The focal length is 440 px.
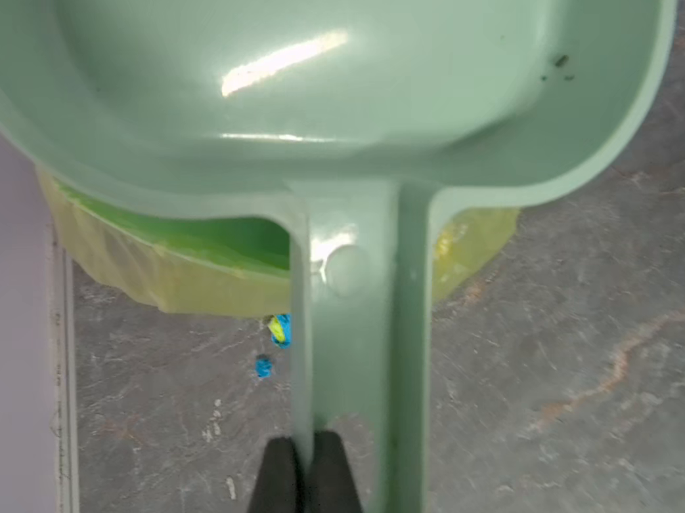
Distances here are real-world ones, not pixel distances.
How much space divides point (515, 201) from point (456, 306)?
0.322 meters

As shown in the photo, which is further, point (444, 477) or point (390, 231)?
point (444, 477)

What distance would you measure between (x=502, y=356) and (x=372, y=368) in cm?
32.3

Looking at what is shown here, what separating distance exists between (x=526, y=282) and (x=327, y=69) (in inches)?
13.26

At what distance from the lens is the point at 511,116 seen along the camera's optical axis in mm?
118

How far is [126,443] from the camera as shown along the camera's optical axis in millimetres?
440

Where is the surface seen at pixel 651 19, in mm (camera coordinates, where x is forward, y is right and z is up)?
(100, 67, 49)

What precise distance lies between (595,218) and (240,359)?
13.18 inches

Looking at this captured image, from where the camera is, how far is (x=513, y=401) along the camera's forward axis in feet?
1.263

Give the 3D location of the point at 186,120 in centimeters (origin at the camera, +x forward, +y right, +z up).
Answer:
(9.7, -3.6, 3.0)

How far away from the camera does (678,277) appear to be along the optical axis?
1.241 ft

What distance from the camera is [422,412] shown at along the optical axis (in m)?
0.094

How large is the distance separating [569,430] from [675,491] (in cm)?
7.0

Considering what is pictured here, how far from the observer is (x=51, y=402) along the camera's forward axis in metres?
0.493

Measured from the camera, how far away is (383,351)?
0.097m

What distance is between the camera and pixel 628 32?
0.104m

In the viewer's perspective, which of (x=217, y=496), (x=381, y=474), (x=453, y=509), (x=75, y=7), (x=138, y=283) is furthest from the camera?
(x=217, y=496)

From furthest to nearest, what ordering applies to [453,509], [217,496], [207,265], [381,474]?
[217,496] > [453,509] > [207,265] > [381,474]

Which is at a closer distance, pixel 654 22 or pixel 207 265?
pixel 654 22

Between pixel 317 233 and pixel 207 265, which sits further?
pixel 207 265

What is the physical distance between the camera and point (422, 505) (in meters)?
0.098

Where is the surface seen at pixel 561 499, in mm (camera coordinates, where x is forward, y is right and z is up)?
(370, 159, -167)

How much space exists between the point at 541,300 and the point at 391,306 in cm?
33.4
